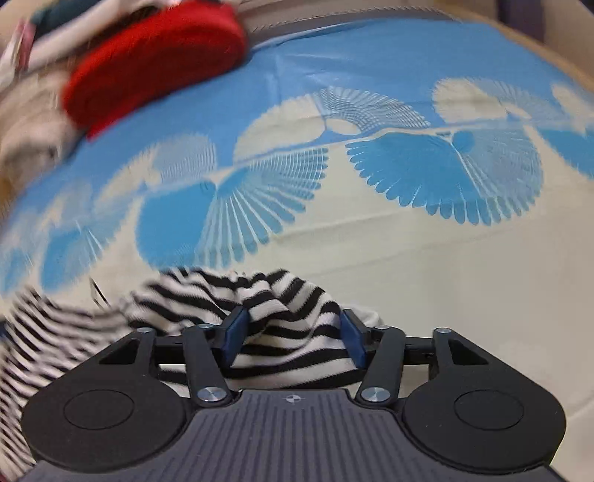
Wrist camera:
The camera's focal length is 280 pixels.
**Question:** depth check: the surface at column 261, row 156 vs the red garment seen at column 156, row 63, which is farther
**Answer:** red garment seen at column 156, row 63

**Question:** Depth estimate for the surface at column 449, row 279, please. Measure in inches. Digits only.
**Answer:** 7.4

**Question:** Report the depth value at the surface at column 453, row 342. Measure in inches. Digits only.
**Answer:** 3.1

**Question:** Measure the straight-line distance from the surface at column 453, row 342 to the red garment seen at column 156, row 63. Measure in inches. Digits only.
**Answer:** 30.6

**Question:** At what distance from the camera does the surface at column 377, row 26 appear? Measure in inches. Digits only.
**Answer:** 23.0

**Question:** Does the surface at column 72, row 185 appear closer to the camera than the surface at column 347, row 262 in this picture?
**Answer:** no

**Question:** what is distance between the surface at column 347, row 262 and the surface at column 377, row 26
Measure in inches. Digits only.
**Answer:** 30.8

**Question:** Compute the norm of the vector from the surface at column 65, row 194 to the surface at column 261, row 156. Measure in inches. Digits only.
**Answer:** 21.3

